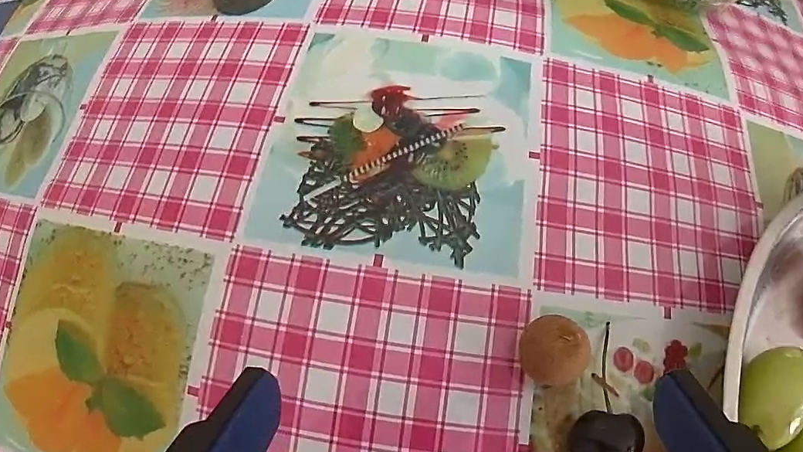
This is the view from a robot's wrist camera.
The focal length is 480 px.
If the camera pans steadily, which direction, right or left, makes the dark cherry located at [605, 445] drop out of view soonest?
Left.

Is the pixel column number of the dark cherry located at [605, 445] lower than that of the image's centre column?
No.

